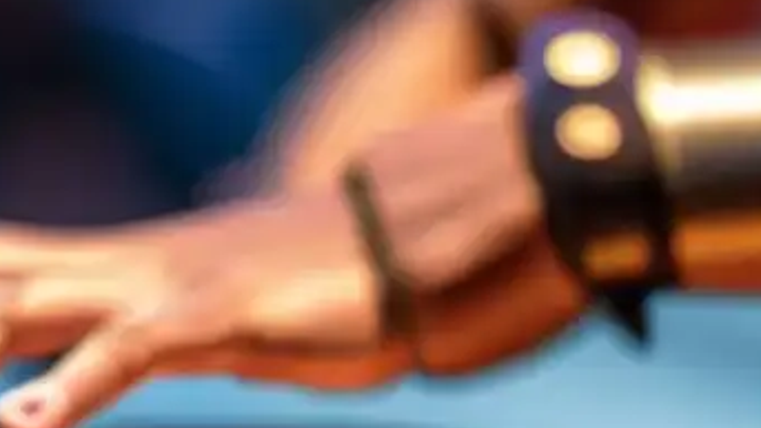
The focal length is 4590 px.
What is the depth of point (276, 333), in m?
1.210
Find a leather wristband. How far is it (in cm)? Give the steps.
Position in the image: (597, 160)
Endpoints: (564, 16), (637, 338)
Size in the image = √((637 - 564)² + (338 - 16)²) = 330 px
Real size ≈ 8.6 cm
Distance = focal length · real size / size in the image = 4590 · 8.6 / 330 = 119.6 cm
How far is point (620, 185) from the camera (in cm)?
119.3
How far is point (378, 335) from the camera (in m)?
1.222
